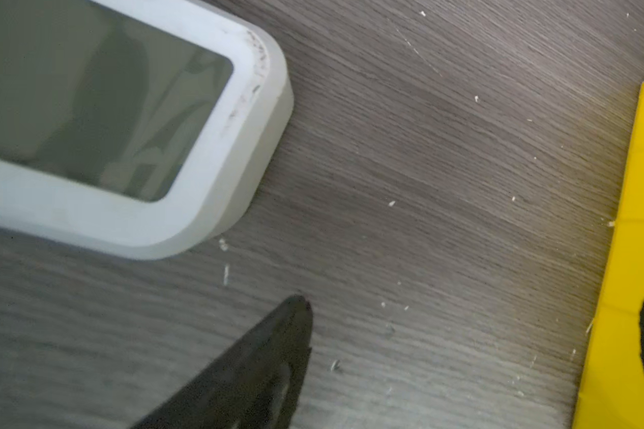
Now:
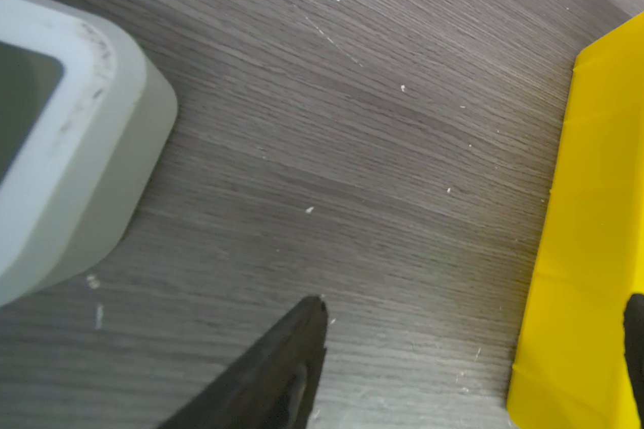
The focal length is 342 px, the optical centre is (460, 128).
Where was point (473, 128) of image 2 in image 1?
[539, 141]
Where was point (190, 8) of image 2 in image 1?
[306, 19]
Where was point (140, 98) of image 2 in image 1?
[280, 94]
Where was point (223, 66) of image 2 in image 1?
[328, 70]
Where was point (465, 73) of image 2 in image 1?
[533, 89]
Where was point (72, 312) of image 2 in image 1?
[207, 268]
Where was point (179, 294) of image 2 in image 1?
[285, 264]
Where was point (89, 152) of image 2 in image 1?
[245, 136]
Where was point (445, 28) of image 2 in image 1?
[517, 45]
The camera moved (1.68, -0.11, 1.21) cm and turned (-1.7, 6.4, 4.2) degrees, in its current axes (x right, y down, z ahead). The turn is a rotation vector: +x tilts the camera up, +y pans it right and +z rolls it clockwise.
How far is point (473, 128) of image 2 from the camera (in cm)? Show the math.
Same point in image 1: (539, 141)
Lens distortion: small
Corrected for the turn = (539, 141) rotated by (1.7, -6.4, -4.2) degrees = (500, 126)
Shift in x = 500 - 473 = 27 px
Pixels from centre = 500 - 460 = 40 px
Depth = (focal length * move right - pixels from centre * move ahead) / shift = (342 * 1.68 - 40 * 1.21) / 27 = (574.56 - 48.4) / 27 = 526.16 / 27 = 19.5 cm
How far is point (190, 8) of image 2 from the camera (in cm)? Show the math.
Same point in image 1: (306, 19)
Lens distortion: small, but non-square pixels can throw off triangulation
Depth ≈ 14.4 cm
